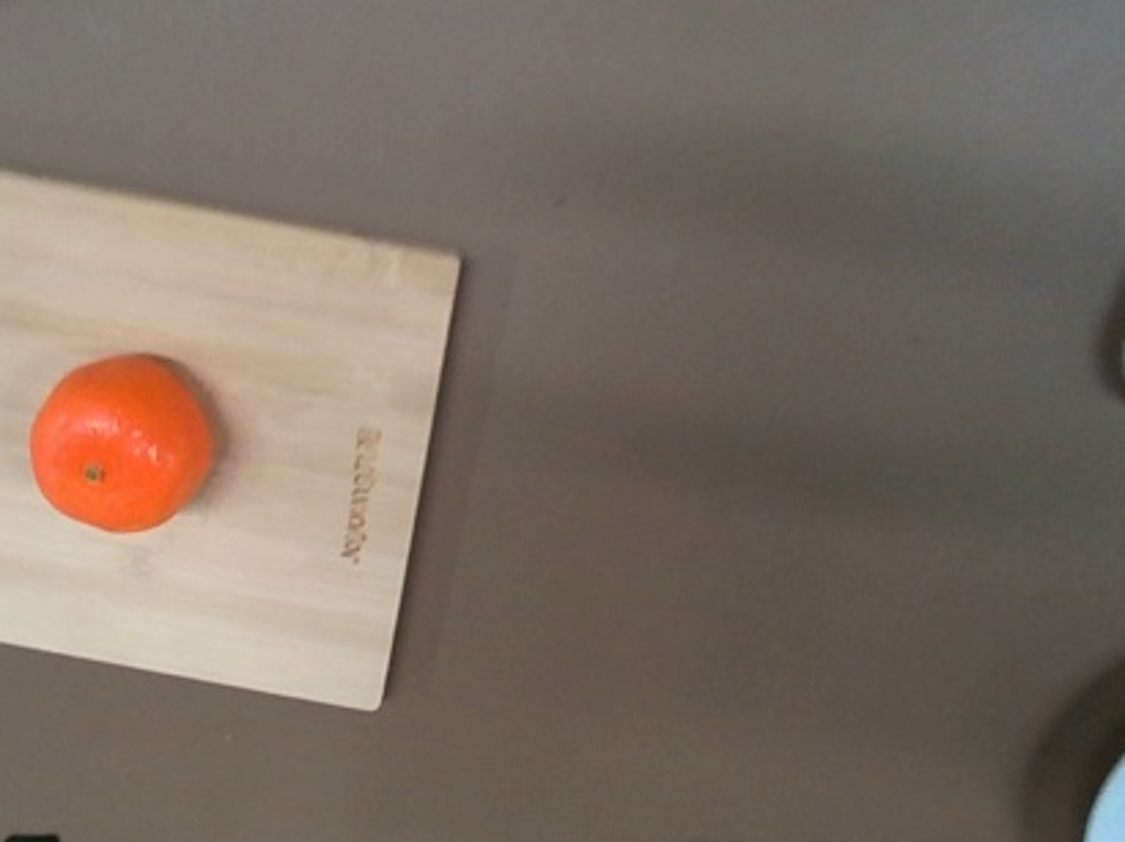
Q1. Before the grasp: does the small orange at (x=122, y=445) fit within a 110 mm grip aperture?
A1. yes

Q2. The small orange at (x=122, y=445) is how far from the camera in mm? No need to be exact.
A2. 436 mm

